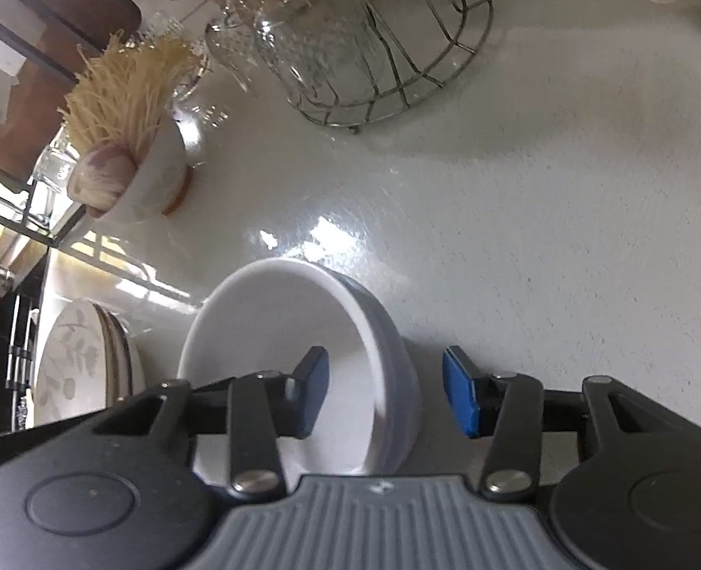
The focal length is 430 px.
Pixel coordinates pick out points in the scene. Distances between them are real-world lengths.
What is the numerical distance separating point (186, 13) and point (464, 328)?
1.618 ft

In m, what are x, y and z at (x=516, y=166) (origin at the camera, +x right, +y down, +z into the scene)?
(0.085, -0.060, 0.203)

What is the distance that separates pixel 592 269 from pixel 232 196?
259 mm

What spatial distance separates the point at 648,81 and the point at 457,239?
0.461 ft

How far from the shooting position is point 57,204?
56.3 centimetres

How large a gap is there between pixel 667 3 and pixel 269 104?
1.010ft

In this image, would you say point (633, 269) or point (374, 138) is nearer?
point (633, 269)

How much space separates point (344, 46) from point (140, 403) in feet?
0.67

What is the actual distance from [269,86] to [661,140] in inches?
12.32

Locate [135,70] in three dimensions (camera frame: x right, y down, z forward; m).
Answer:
(-0.186, -0.176, 0.300)

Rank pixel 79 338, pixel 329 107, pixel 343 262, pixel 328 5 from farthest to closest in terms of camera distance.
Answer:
pixel 79 338 → pixel 329 107 → pixel 343 262 → pixel 328 5

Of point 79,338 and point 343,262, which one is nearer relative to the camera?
point 343,262

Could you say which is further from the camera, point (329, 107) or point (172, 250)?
point (172, 250)

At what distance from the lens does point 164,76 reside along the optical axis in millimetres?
284

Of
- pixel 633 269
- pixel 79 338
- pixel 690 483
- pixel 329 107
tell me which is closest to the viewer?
pixel 690 483

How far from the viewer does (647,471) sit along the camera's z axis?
0.166 feet

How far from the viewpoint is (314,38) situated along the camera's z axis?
0.20m

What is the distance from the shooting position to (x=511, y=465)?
0.198 feet

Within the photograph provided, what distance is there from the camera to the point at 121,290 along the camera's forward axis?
383 mm

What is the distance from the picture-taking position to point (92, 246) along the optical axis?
1.516ft

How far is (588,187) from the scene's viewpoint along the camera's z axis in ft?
0.59

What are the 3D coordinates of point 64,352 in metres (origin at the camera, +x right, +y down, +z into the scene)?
(-0.280, 0.070, 0.350)

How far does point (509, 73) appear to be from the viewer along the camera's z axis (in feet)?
0.72
